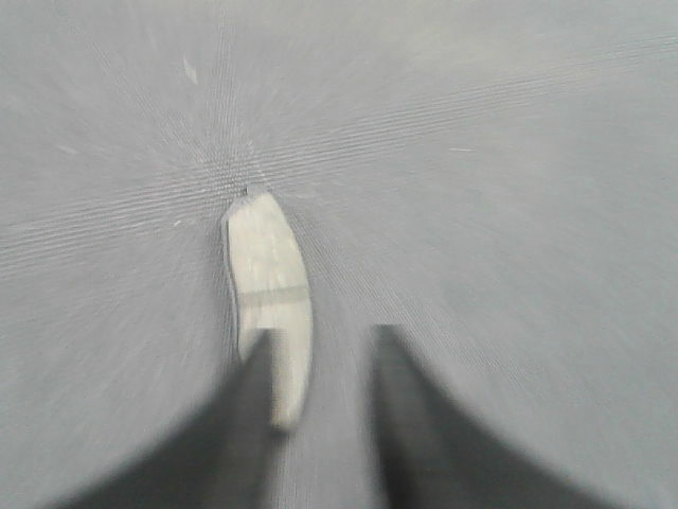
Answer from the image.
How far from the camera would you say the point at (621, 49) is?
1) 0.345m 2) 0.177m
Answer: 1
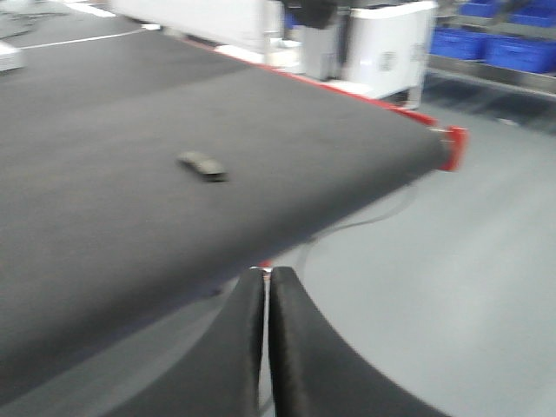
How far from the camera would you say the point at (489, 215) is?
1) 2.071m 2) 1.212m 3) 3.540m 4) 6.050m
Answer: 1
